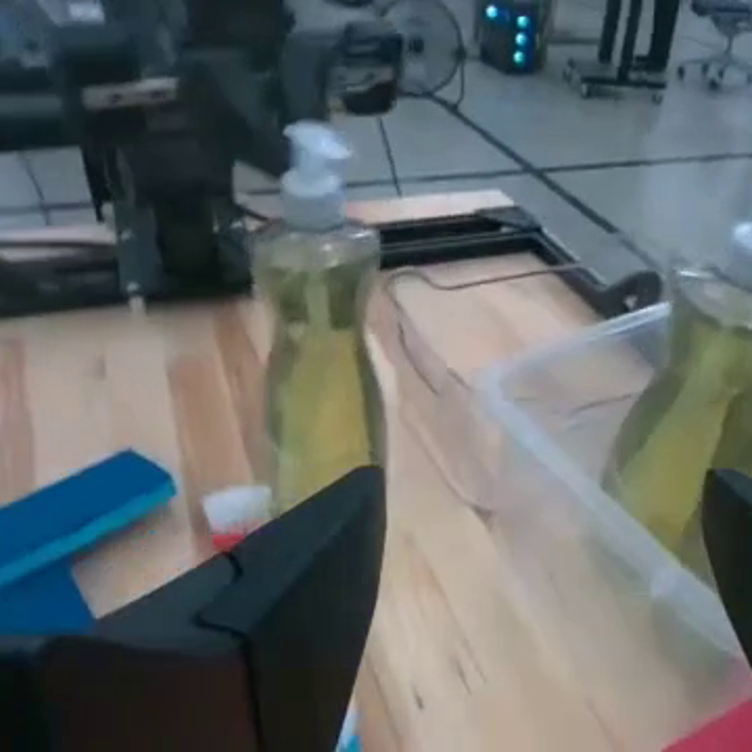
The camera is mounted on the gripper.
Question: If you extend the line from the blue sponge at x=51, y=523 through the bottle at x=316, y=249 beyond the bottle at x=316, y=249, does it keep heading right or left horizontally?
Answer: right

Question: Would you agree or disagree with calling it a mistake to say the blue sponge is right of the gripper from the camera's view?
Answer: agree

Question: With y measured upward from the image's bottom edge, is the y of the bottle at x=316, y=249 less than the y of the blue sponge?
Answer: no

